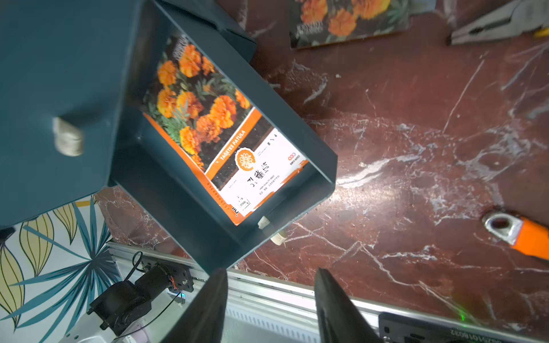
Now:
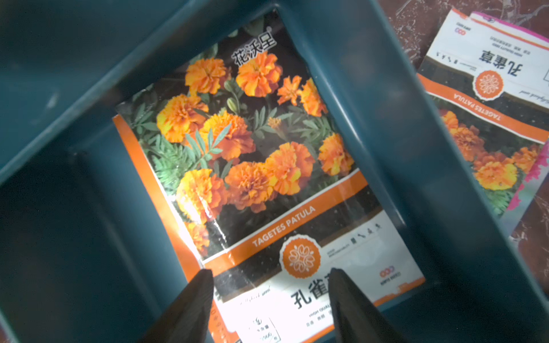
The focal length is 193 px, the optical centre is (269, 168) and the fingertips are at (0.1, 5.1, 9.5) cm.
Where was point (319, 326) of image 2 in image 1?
[266, 193]
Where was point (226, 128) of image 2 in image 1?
[186, 100]
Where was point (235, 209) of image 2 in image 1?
[206, 143]
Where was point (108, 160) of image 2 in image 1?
[151, 136]
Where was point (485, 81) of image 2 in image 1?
out of view
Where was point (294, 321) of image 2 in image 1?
[253, 193]
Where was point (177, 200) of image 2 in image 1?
[182, 146]
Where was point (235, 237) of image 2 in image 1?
[211, 158]
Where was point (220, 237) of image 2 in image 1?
[205, 159]
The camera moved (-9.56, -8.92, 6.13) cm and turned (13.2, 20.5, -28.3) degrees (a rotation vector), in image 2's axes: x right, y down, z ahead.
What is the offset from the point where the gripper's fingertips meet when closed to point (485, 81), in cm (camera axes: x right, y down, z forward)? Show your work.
Match in image 1: out of view, so can't triangulate
Estimated depth ≈ 16.8 cm
Right of the camera ≈ 18.8 cm
Down from the camera ≈ -7.1 cm
From the fingertips = (right, down, depth) − fingertips = (18.8, -7.1, 16.8) − (0.1, 5.1, 9.5) = (18.7, -12.2, 7.3) cm
Between the fingers? no
